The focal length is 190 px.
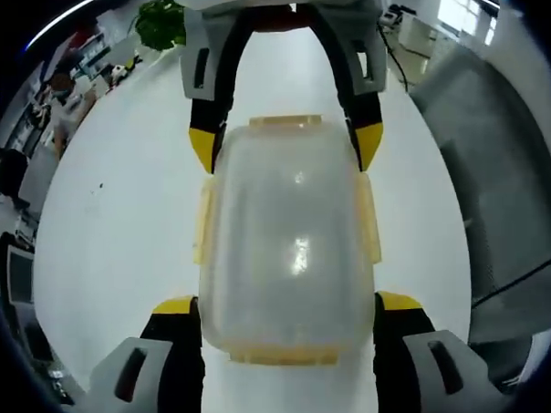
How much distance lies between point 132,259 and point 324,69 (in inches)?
18.02

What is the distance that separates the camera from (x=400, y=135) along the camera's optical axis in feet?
0.74

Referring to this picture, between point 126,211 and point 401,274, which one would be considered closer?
point 401,274

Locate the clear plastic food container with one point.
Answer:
(288, 239)

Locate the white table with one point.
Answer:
(117, 225)

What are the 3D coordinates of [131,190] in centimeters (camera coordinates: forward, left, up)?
(24.1, 22.6, 2.6)

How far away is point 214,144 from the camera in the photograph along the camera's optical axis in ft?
0.43

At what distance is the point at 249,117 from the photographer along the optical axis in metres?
0.26

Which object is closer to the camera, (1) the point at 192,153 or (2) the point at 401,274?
(2) the point at 401,274

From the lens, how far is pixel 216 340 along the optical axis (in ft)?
0.32

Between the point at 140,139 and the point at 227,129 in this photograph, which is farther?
the point at 140,139

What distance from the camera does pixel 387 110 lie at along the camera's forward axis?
247mm

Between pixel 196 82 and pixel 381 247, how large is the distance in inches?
8.39

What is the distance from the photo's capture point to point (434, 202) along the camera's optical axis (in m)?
0.18

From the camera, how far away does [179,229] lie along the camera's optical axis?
20.6cm

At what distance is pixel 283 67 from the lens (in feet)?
1.05

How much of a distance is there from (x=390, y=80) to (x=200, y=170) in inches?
15.79

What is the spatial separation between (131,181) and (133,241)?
10.3 cm

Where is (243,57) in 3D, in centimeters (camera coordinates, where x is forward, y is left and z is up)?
(36.6, 8.5, 36.3)
